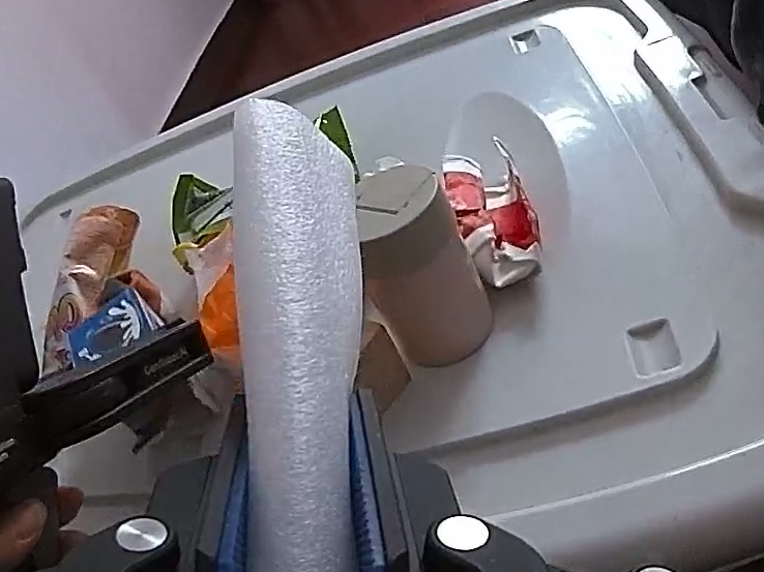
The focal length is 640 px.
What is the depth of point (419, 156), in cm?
40.1
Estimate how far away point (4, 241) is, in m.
0.20
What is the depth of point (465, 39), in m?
0.48
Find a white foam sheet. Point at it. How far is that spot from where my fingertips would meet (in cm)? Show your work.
Where the fingertips would meet: at (310, 439), depth ≈ 12.9 cm
White foam sheet: at (299, 372), depth ≈ 10.3 cm
Forward = object depth − fingertip depth = 10.3 − 12.9 = -2.6 cm
Right of the fingertips ≈ -0.2 cm
Down from the fingertips ≈ -1.9 cm
Distance = √(forward² + right² + down²) = √((-2.6)² + (-0.2)² + (-1.9)²) = 3.2 cm
